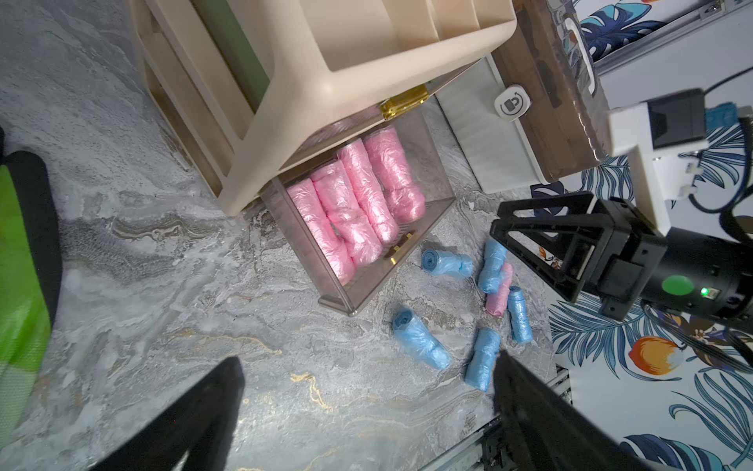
If the blue roll at pixel (x=414, y=336) were moved to exactly where the pink roll at pixel (x=302, y=192) is, would it look bigger in the photo? Return JSON.
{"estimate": "yes"}
Would a student be correct in claiming the camera is closer to the blue roll at pixel (x=414, y=336) than to the pink roll at pixel (x=302, y=192)? Return JSON.
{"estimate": "no"}
